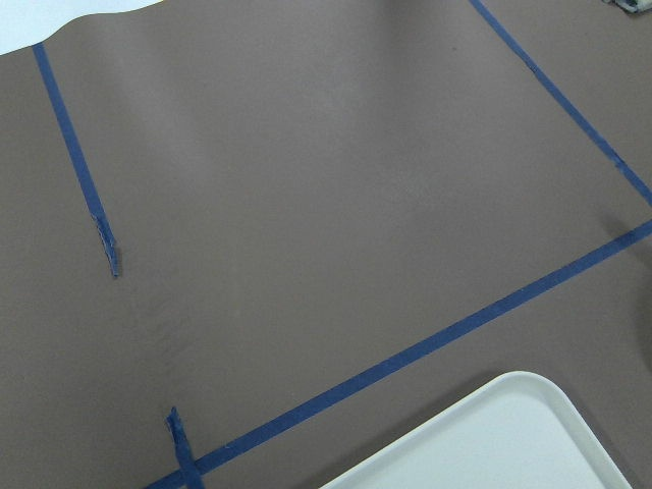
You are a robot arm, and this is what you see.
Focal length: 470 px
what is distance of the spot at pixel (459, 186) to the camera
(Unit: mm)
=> Depth: 389 millimetres.
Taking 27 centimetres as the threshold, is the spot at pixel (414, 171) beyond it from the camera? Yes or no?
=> Yes
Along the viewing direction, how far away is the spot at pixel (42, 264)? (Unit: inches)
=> Estimated at 14.0 inches.
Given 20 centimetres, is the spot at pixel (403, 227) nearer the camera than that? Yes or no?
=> No
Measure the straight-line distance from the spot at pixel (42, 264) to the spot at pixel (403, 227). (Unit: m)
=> Looks like 0.276 metres.
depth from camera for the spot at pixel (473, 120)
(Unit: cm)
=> Around 41.5 centimetres.
